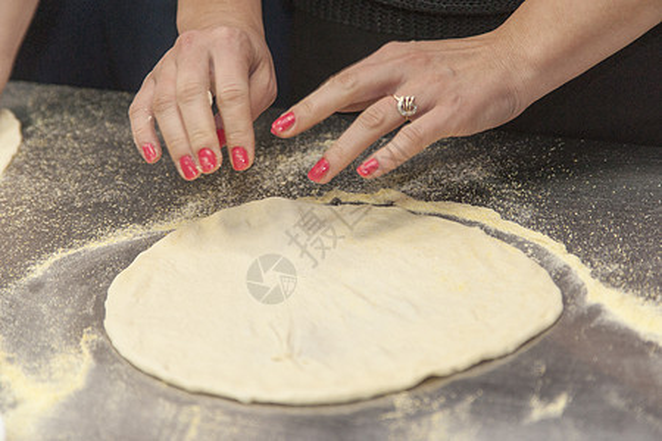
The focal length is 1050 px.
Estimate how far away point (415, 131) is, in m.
0.69
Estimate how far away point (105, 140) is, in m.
0.90
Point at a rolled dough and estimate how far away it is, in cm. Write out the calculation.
Pixel: (325, 300)
Endpoints: (109, 309), (559, 291)
Apparent size = √((559 - 109)² + (309 - 291)²) = 450 px
Actual size ≈ 28.0 cm
Distance from the camera = focal length · actual size / apparent size = 1050 · 28.0 / 450 = 65.3 cm
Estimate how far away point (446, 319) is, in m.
0.64
